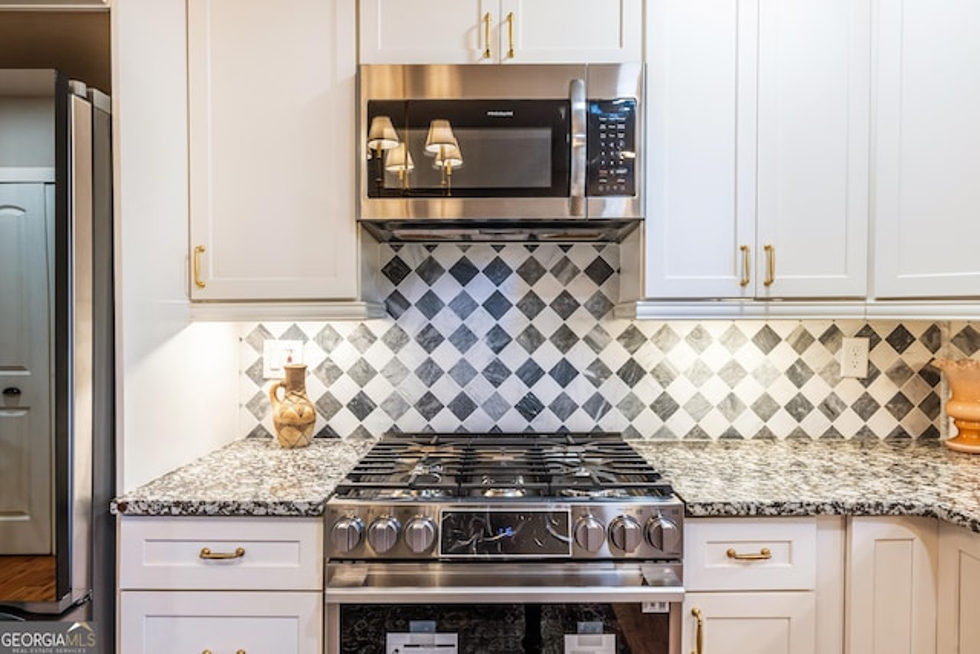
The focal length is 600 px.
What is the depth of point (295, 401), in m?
1.911
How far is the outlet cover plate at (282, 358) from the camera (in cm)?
204.1
